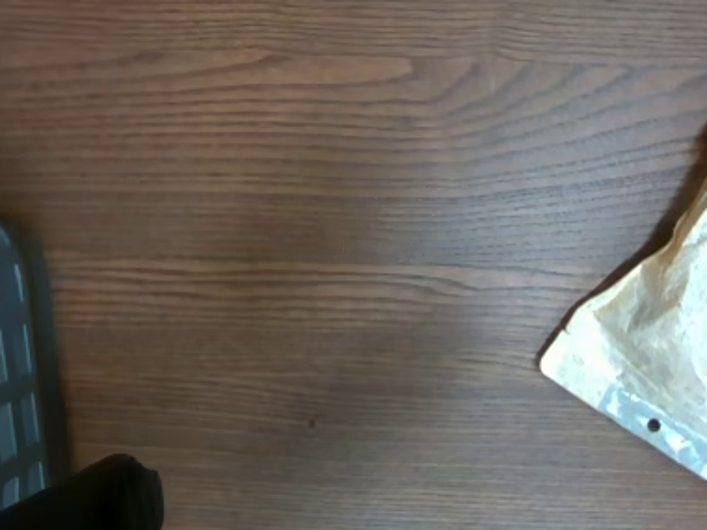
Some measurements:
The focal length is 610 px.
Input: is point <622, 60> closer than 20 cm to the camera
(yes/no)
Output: no
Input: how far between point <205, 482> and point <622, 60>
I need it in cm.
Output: Looks like 35.8 cm.
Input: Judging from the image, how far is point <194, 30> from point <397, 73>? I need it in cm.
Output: That's roughly 12.3 cm.
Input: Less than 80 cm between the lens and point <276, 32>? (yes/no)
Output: yes
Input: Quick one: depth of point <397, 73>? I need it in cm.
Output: That's 36.2 cm.
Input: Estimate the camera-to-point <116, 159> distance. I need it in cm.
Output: Somewhere near 38.4 cm.
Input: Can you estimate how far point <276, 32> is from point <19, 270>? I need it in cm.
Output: Estimated: 19.4 cm.
